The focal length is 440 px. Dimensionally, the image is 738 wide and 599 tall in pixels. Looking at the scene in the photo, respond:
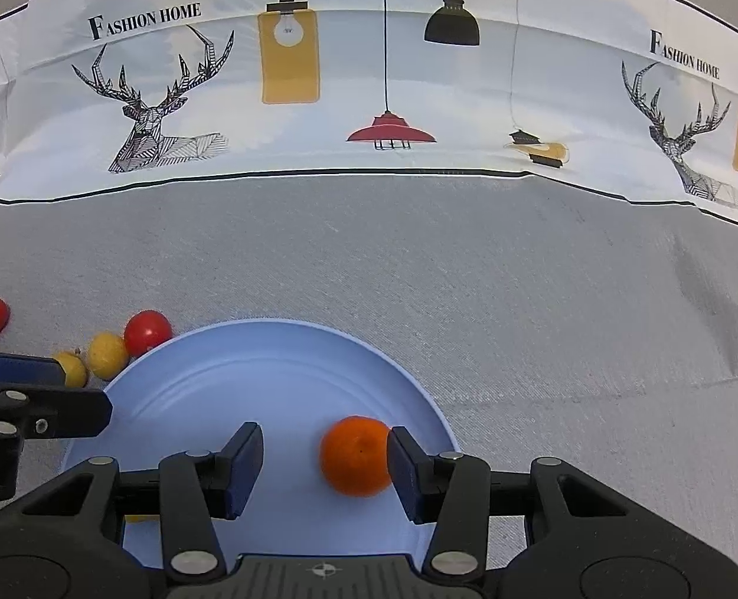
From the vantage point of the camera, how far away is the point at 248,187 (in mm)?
340

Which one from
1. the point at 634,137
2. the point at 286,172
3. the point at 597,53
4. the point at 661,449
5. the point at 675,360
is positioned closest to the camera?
the point at 661,449

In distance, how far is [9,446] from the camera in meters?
0.076

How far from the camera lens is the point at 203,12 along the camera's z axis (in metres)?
0.363

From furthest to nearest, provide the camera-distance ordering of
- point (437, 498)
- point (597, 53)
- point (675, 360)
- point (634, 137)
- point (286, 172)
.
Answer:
point (634, 137) > point (597, 53) > point (286, 172) > point (675, 360) > point (437, 498)

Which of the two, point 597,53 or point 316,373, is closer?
point 316,373

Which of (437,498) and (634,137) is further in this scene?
(634,137)

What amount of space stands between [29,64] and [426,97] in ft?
1.501

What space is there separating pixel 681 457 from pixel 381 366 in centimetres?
19.8

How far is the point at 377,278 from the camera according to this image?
0.931 ft

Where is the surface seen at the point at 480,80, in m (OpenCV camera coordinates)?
(0.121, -0.232, 0.416)

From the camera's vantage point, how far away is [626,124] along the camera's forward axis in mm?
428

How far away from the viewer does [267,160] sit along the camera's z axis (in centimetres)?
36.4

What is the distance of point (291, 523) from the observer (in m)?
0.183

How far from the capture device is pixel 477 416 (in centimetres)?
22.8

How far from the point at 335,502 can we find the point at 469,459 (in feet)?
0.395

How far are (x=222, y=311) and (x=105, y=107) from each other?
344 mm

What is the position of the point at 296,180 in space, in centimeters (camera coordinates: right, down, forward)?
(-5.7, -9.7, 34.6)

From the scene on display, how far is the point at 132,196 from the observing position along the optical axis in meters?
0.335

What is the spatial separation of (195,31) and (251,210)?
0.791 feet

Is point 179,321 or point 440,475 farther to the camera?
point 179,321

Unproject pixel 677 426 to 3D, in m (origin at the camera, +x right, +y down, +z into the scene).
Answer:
(0.199, 0.075, 0.221)

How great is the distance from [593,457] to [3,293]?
43.3 centimetres
